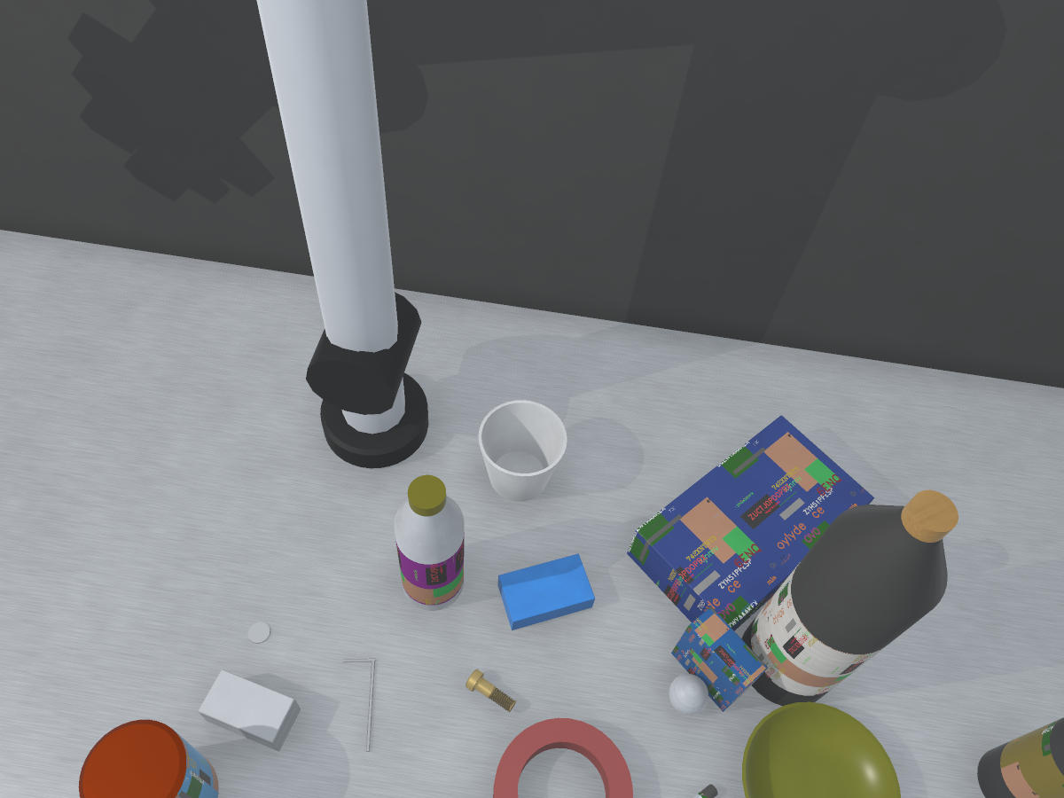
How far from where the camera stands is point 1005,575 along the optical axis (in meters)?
0.884

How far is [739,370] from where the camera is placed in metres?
1.005

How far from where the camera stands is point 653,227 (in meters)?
0.901

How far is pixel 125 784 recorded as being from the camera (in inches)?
24.62

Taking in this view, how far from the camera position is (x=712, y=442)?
948 mm

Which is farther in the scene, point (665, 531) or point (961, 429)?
point (961, 429)

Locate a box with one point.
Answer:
[718, 658]

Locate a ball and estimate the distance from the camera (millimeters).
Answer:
(688, 694), 763 millimeters

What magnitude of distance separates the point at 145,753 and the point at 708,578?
479 mm

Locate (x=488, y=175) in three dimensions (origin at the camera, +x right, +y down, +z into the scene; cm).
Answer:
(-4.3, -22.3, 87.3)

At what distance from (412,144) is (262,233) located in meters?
0.240

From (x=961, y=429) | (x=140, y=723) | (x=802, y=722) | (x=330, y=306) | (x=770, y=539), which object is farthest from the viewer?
(x=961, y=429)

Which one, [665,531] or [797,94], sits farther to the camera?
[665,531]

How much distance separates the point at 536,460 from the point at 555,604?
165mm

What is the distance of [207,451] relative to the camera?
0.901 metres

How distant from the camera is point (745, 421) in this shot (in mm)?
966

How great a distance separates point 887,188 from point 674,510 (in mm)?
362

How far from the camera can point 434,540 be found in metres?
0.710

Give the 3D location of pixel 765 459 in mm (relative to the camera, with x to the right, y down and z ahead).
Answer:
(233, 61, 874)
